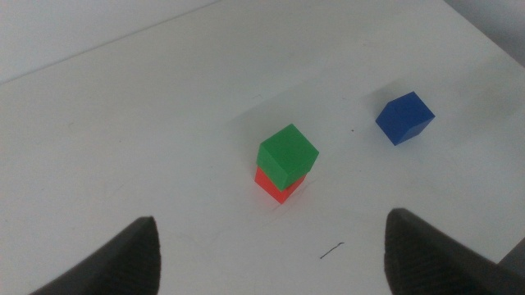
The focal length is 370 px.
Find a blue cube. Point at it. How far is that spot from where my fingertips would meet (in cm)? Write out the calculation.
Where the fingertips would meet: at (274, 244), depth ≈ 11.9 cm
Blue cube: at (404, 117), depth ≈ 52.7 cm
Forward = object depth − fingertip depth = 52.7 − 11.9 = 40.8 cm
Right of the fingertips ≈ 19.6 cm
Down from the fingertips ≈ -7.4 cm
Total distance = √(forward² + right² + down²) = √(40.8² + 19.6² + (-7.4)²) = 45.9 cm
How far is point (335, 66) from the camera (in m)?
0.643
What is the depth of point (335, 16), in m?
0.711
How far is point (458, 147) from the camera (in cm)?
57.7
